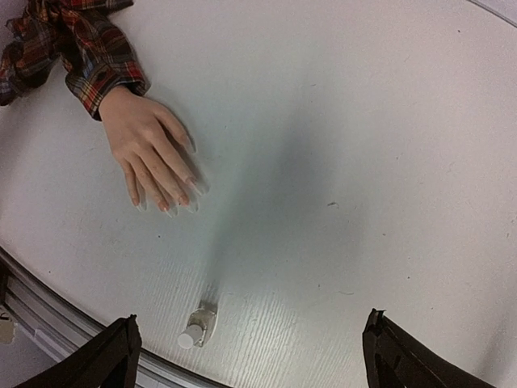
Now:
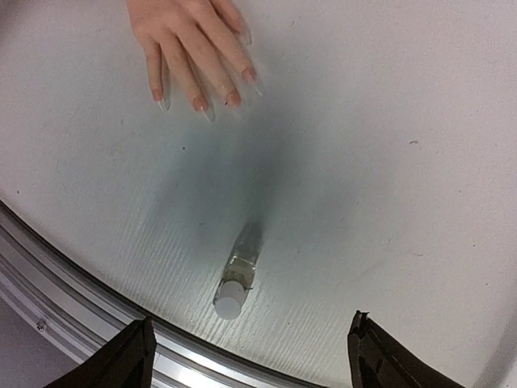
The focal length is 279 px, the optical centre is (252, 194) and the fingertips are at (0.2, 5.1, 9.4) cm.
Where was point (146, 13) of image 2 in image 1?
[119, 141]
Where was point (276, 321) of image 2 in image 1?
[233, 351]
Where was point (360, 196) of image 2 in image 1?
[289, 255]
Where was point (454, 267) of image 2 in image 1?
[389, 299]
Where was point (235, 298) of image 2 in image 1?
[190, 335]
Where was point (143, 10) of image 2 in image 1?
[116, 139]
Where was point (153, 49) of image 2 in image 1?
[127, 168]
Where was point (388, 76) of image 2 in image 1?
[302, 158]
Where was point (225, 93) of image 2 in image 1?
[178, 197]
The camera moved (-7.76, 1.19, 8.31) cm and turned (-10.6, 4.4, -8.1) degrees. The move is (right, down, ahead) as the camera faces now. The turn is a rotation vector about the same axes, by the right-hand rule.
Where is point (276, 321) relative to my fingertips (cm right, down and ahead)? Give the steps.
In image 1: (233, 351)
Lens distortion: too large to triangulate
Depth by eye: about 21.3 cm
Right of the camera: about 2.0 cm
Down from the camera: about 10.5 cm
Offset = (right, down, depth) - fingertips = (2.0, 10.5, 21.3) - (0.2, 5.1, 9.4) = (1.8, 5.4, 11.9) cm
Would closing now pinch that exact spot? no
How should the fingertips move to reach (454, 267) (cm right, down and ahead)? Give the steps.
In image 1: (389, 299)
Lens distortion: too large to triangulate
Depth by eye: about 21.0 cm
Right of the camera: about 19.1 cm
Down from the camera: about 7.0 cm
Offset = (right, down, depth) - fingertips = (19.1, 7.0, 21.0) - (0.2, 5.1, 9.4) = (18.9, 1.9, 11.6) cm
Would closing now pinch that exact spot? no
